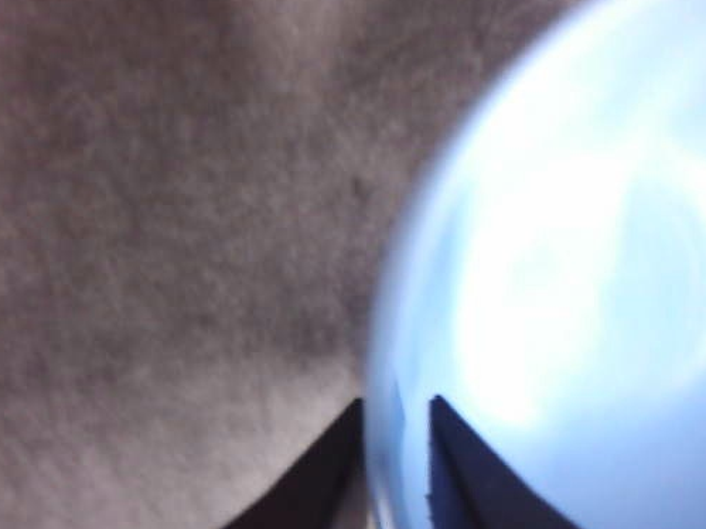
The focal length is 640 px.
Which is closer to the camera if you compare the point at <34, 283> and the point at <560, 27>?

The point at <34, 283>

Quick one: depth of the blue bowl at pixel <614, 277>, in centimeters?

14.5 centimeters

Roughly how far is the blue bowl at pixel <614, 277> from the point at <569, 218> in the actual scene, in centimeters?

1.8 centimeters

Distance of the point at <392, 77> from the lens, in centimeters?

13.8 centimeters

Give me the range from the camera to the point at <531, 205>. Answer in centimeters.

14.1 centimeters

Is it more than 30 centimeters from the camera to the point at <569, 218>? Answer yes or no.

No

